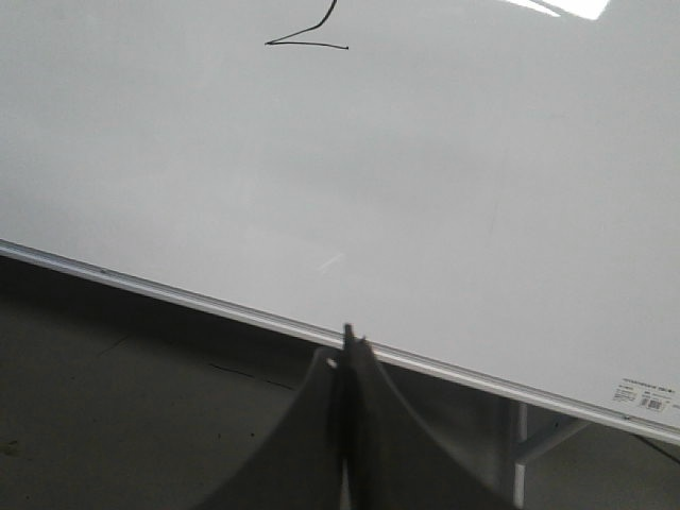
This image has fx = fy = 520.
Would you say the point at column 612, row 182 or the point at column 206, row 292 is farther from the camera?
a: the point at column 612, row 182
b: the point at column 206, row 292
b
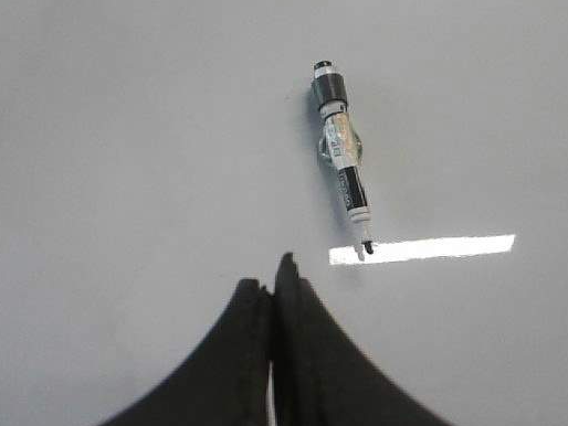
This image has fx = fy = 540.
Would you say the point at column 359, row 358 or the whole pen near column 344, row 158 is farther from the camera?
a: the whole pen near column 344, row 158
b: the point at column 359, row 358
a
